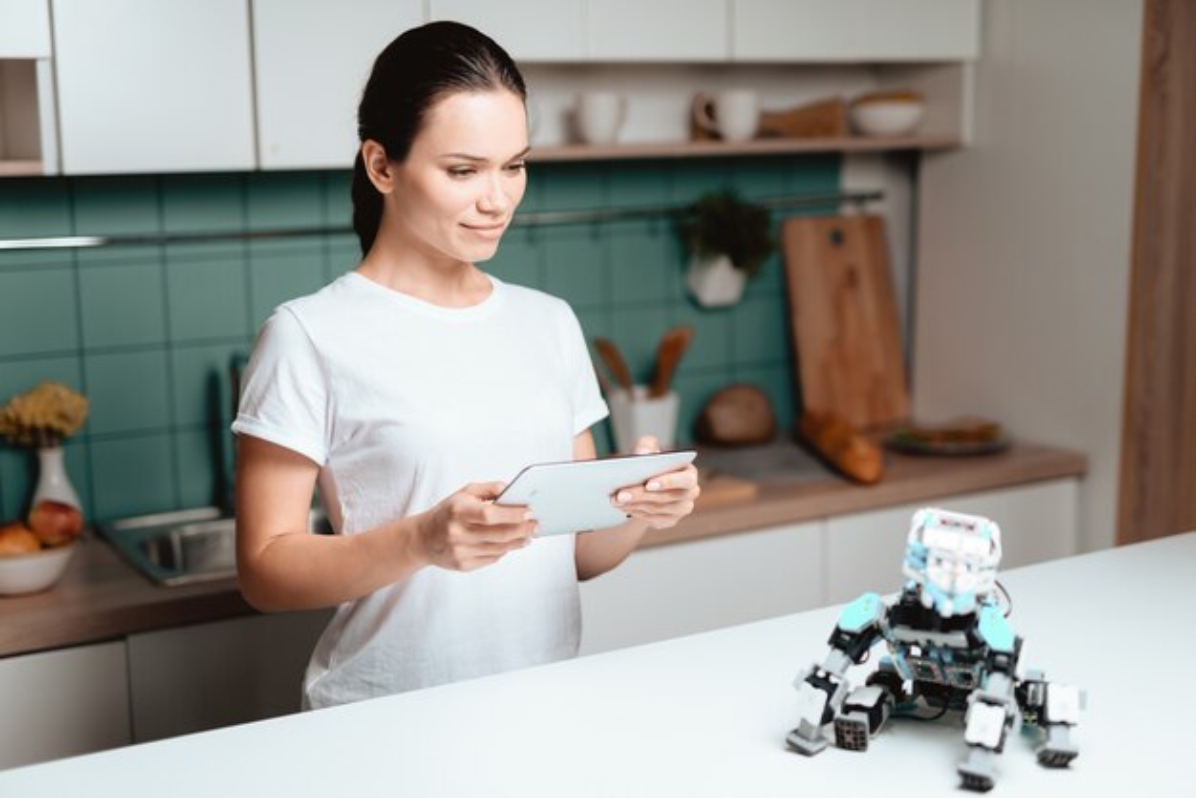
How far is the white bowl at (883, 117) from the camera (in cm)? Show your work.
Opposite edges: (851, 117), (923, 117)
Actual span ~ 15.5 cm
Span in the image = 923 - 851 = 72 px
Focal length ~ 1530 px
Distance from the camera = focal length * actual span / span in the image = 1530 * 15.5 / 72 = 329.4 cm
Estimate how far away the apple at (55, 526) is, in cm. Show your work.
Opposite edges: (27, 522), (83, 522)
Actual span ~ 8.7 cm
Span in the image = 83 - 27 = 56 px
Distance from the camera = focal length * actual span / span in the image = 1530 * 8.7 / 56 = 237.7 cm
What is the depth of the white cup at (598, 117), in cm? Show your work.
Opposite edges: (601, 91), (601, 143)
Actual span ~ 10.2 cm
Span in the image = 143 - 91 = 52 px
Distance from the camera = focal length * actual span / span in the image = 1530 * 10.2 / 52 = 300.1 cm
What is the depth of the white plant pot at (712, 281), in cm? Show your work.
Opposite edges: (685, 279), (747, 279)
Actual span ~ 13.5 cm
Span in the image = 747 - 685 = 62 px
Distance from the camera = focal length * actual span / span in the image = 1530 * 13.5 / 62 = 333.1 cm
